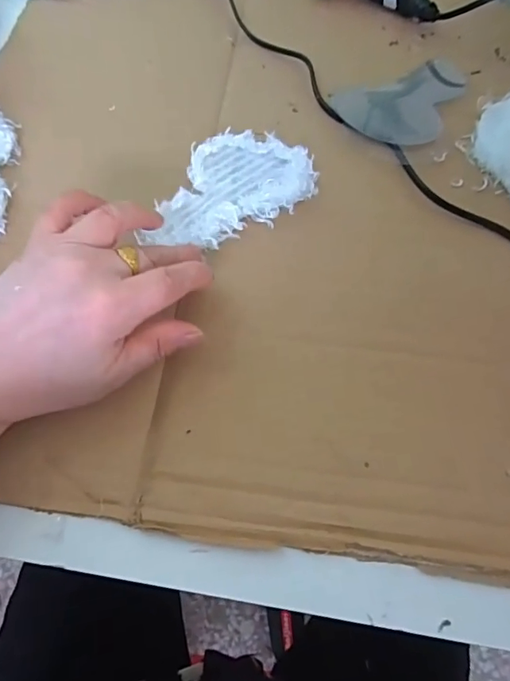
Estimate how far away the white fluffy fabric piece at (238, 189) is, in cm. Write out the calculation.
Edge pixels: (136, 234), (312, 157)
True size ≈ 13.4 cm
Size in pixels = √((312 - 136)² + (234 - 157)²) = 192 px
Focal length ≈ 480 px
Distance = focal length · true size / size in pixels = 480 · 13.4 / 192 = 33.5 cm
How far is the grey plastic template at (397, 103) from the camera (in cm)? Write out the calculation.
Edge pixels: (341, 119), (464, 76)
True size ≈ 10.2 cm
Size in pixels = √((464 - 341)² + (119 - 76)²) = 130 px
Distance = focal length · true size / size in pixels = 480 · 10.2 / 130 = 37.7 cm
